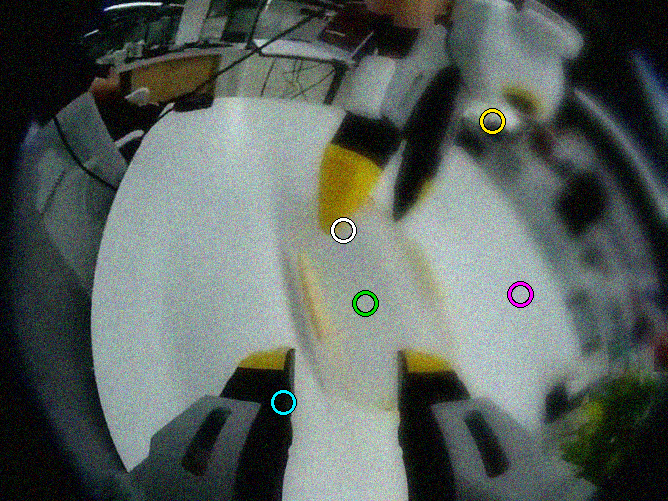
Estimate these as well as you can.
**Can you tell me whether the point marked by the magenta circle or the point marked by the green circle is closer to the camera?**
The point marked by the green circle.

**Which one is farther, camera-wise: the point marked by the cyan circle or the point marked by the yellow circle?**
The point marked by the yellow circle.

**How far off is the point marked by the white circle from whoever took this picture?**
11.0 inches.

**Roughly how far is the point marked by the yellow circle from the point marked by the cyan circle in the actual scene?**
221.3 inches.

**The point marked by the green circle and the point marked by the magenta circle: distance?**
15.9 inches.

